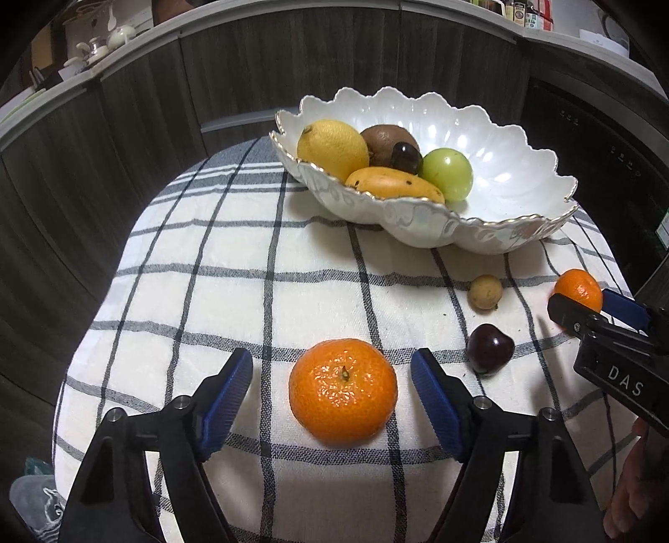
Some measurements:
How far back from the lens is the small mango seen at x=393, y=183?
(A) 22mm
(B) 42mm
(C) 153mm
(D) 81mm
C

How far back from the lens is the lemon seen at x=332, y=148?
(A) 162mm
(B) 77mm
A

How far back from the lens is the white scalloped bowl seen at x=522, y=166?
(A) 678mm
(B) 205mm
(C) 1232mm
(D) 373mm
B

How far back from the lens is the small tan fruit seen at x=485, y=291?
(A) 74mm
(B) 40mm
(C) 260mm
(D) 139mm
D

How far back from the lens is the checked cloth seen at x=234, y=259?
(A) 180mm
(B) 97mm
A

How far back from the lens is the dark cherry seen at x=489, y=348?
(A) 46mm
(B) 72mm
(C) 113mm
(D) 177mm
C

